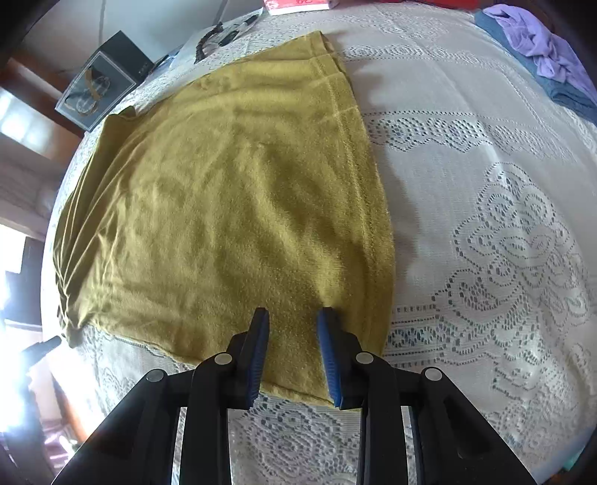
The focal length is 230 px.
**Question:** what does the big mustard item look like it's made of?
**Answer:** soft fabric

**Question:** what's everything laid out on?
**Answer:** it's all on a surface covered with a white, lacy patterned cloth.

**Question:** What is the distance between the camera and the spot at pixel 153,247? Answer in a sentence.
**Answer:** Relative to the camera, the spot at pixel 153,247 sits at a depth of 178 millimeters.

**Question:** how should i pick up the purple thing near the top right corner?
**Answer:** gently pinch a fold and lift

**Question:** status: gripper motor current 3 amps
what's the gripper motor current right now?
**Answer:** 3 amps

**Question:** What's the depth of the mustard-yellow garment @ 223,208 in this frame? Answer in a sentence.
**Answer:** The mustard-yellow garment @ 223,208 has a depth from the camera of 160 millimeters.

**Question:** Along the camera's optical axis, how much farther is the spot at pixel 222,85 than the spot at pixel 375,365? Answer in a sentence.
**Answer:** The additional distance from the camera to the spot at pixel 222,85, beyond the spot at pixel 375,365, is 138 millimeters.

